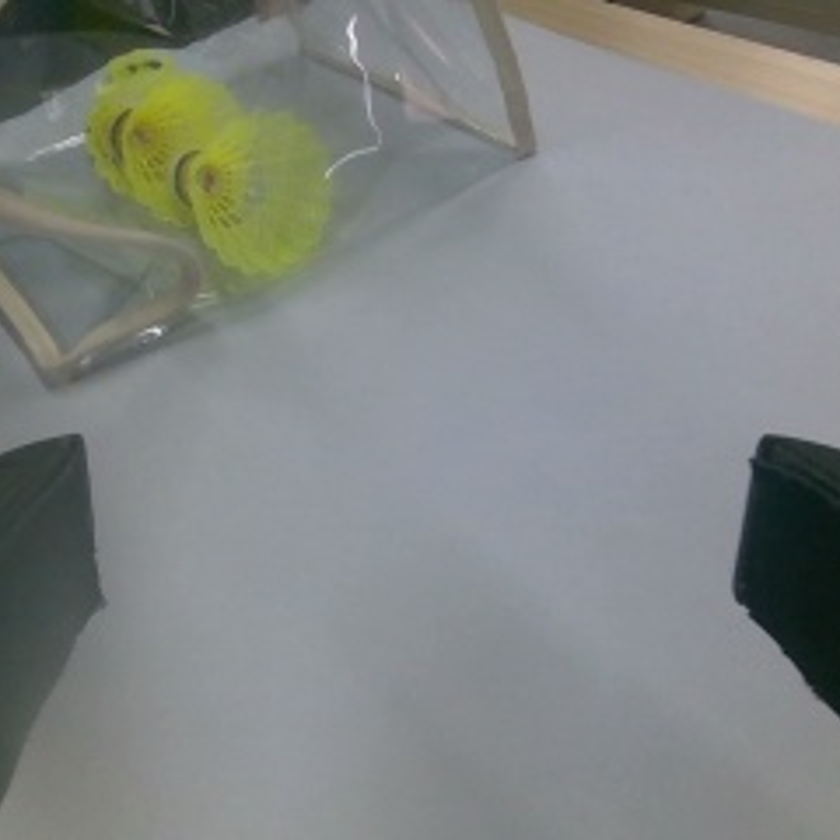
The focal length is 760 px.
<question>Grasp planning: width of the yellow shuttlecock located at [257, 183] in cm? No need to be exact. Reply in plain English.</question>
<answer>Around 6 cm across.</answer>
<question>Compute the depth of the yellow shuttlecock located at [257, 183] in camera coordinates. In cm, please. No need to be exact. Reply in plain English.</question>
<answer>Around 33 cm.</answer>
